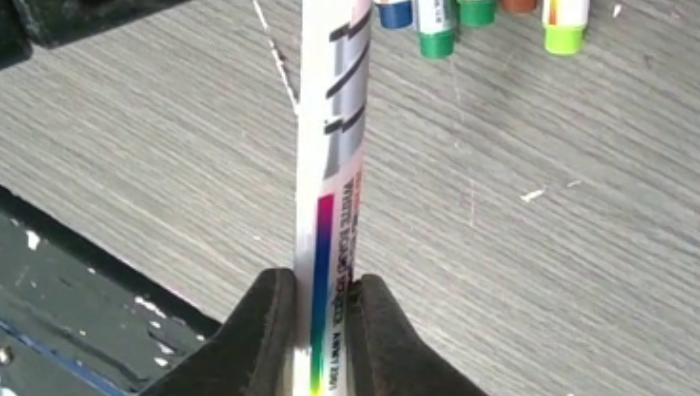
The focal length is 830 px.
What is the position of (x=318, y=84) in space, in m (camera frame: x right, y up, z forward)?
(-0.005, 0.017, 0.121)

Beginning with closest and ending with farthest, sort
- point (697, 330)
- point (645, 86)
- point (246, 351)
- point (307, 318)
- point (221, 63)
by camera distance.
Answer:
point (246, 351), point (307, 318), point (645, 86), point (697, 330), point (221, 63)

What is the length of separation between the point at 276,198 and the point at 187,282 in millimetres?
61

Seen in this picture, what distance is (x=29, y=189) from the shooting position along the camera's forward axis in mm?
321

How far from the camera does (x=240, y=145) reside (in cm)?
26.9

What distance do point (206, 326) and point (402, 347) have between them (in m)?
0.228

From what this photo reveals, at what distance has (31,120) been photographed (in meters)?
0.303

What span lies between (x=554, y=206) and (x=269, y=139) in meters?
0.091

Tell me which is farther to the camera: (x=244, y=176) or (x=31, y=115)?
(x=31, y=115)

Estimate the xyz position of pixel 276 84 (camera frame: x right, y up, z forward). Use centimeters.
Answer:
(-2.3, 3.5, 25.2)

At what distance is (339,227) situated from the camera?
0.134 metres

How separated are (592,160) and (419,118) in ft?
0.162

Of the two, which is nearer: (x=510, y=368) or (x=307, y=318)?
(x=307, y=318)

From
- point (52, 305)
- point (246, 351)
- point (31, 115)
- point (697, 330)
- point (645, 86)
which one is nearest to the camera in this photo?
point (246, 351)

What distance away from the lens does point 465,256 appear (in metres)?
0.255

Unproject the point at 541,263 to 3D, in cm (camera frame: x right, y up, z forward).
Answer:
(5.6, -1.9, 24.5)

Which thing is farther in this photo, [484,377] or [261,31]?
[484,377]

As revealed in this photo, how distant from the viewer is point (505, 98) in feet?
0.738

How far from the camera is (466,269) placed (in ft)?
0.841

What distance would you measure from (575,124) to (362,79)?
0.373 feet

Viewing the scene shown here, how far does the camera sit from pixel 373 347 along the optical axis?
102mm

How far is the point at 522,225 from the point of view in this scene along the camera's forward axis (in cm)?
24.1

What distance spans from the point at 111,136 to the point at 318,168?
7.14 inches
